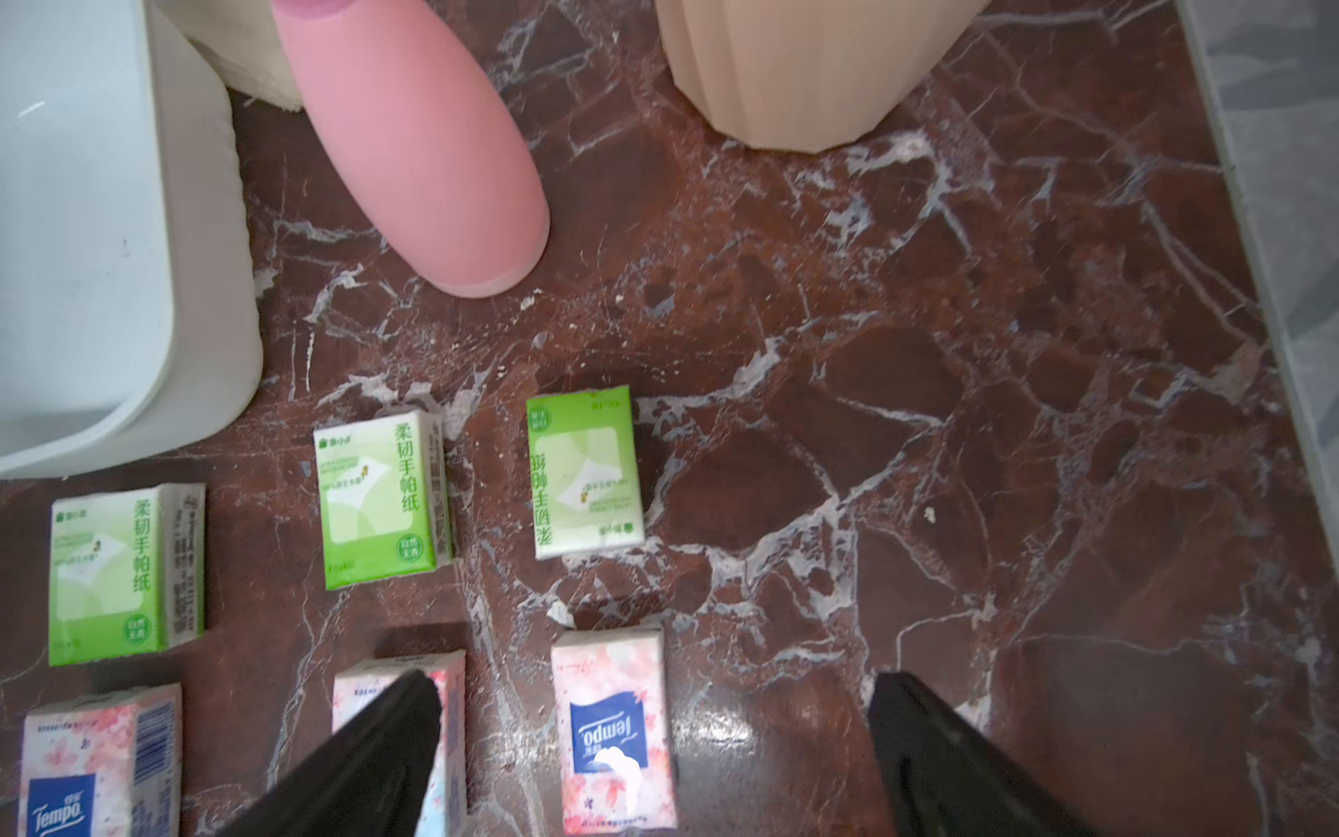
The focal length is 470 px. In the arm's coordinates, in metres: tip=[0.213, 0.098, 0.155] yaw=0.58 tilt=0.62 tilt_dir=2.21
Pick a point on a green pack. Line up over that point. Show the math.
Green pack: at (127, 542)
Where the gripper would land: (669, 573)
Gap right in the picture ≈ -0.259 m
Gap up in the picture ≈ 0.015 m
Picture right, in the arm's axes = (cos(yaw), sin(yaw)) = (cos(0.58), sin(0.58)) = (0.836, 0.548)
Picture up, in the arm's axes = (-sin(yaw), cos(yaw)) = (-0.548, 0.836)
Move = gap right × picture right + gap up × picture up = -0.259 × (0.836, 0.548) + 0.015 × (-0.548, 0.836) = (-0.225, -0.129) m
Goal = tip + move = (0.213, 0.098) + (-0.225, -0.129) = (-0.012, -0.031) m
Distance to move = √((-0.225)² + (-0.129)²) = 0.259 m
Lined up already (within 0.02 m)? 0.259 ≥ 0.02, so no
